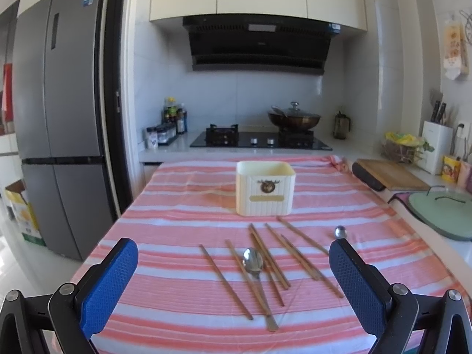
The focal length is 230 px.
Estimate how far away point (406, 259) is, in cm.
40.7
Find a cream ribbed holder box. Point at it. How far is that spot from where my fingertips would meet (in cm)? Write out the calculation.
Where the fingertips would meet: at (232, 234), depth ≈ 13.1 cm
Cream ribbed holder box: at (264, 183), depth ≈ 60.2 cm
Forward = object depth - fingertip depth = 60.2 - 13.1 = 47.1 cm
Right of the fingertips ≈ 8.4 cm
Down from the fingertips ≈ -1.4 cm
Total distance = sqrt(forward^2 + right^2 + down^2) = sqrt(47.1^2 + 8.4^2 + (-1.4)^2) = 47.9 cm
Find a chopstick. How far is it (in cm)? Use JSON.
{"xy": [202, 248], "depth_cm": 50.7}
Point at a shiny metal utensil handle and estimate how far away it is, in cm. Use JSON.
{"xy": [272, 326], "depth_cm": 30.4}
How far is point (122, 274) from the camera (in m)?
0.09
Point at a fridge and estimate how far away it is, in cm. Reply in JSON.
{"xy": [55, 78], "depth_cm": 88.0}
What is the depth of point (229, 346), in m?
0.27
